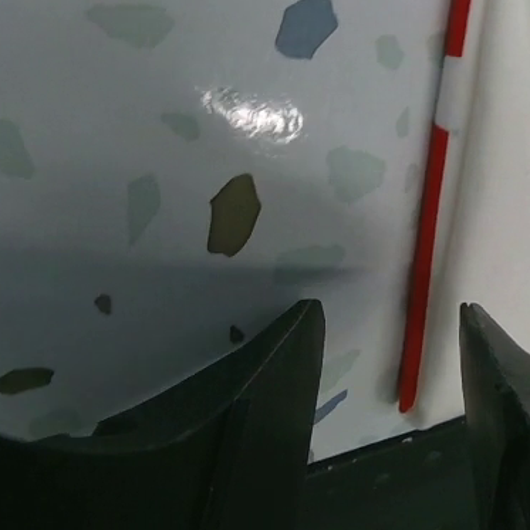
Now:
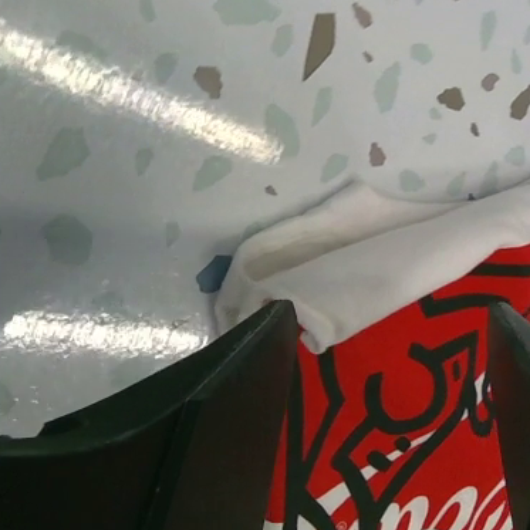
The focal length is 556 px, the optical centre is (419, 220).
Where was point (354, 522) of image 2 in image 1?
out of view
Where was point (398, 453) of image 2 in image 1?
out of view
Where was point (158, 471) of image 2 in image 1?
on the gripper
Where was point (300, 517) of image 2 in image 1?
out of view
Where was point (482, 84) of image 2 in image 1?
out of view
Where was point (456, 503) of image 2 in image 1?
out of view
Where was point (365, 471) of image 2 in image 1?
out of view
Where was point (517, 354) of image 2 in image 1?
on the gripper
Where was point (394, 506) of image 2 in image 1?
out of view
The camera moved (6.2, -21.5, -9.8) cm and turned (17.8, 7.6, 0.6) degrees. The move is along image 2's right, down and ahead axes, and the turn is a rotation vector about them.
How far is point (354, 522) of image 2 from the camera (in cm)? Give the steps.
Match in image 1: out of view, so can't triangulate
Depth by eye ≈ 23.3 cm
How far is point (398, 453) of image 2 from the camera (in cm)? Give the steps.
Match in image 1: out of view, so can't triangulate
Depth by eye ≈ 24.0 cm
